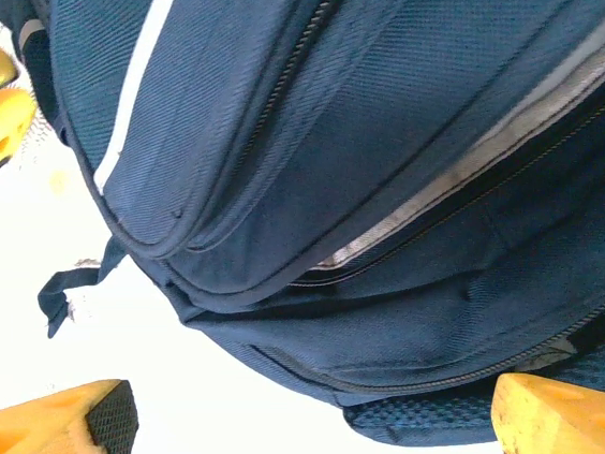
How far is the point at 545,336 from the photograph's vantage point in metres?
0.122

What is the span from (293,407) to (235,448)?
4.9 cm

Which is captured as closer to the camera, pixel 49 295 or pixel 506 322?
pixel 506 322

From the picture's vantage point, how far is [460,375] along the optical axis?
130mm

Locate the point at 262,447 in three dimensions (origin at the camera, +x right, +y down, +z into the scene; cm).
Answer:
(-2.3, 12.5, 23.3)

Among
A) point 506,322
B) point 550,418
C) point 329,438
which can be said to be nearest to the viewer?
point 550,418

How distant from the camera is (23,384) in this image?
1.114 ft

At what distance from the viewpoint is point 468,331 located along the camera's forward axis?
0.418 ft

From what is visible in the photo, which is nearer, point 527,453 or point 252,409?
point 527,453

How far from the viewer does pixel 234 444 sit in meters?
0.242

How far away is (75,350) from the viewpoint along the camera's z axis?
0.313 m

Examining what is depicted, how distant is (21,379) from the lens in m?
0.341

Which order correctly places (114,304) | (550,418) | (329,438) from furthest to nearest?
(114,304), (329,438), (550,418)

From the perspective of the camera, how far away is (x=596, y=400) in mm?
74

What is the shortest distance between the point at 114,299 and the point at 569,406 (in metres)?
0.289

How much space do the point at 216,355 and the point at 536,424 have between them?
8.09 inches

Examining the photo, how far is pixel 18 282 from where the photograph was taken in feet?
1.154

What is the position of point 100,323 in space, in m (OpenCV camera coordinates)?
(-0.147, 0.070, 0.302)

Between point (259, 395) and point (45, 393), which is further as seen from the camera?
point (45, 393)

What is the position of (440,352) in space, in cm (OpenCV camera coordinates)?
(4.3, 4.0, 13.0)

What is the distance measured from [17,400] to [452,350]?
36.8 centimetres

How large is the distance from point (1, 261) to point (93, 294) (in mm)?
126
